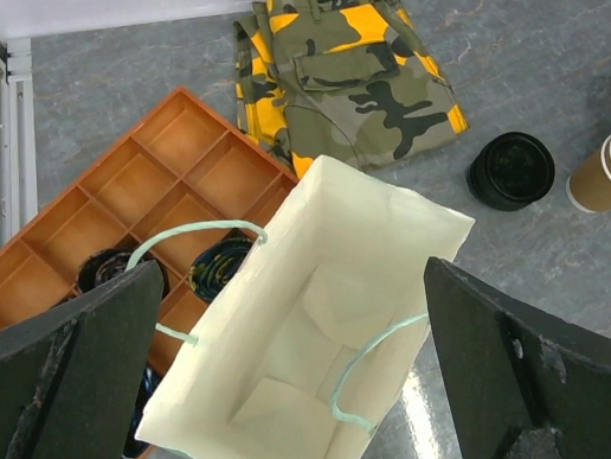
**Question:** depth of point x=310, y=432
Round it.
**Answer:** 20 inches.

**Question:** If I'm looking through this camera, how far away is point x=146, y=416? Round it.
**Answer:** 10 inches.

**Question:** What distance is point x=8, y=16 from the camera at? Round it.
**Answer:** 23 inches.

**Question:** Compare point x=25, y=442 with point x=405, y=169: which one is closer to the camera?
**Answer:** Point x=25, y=442.

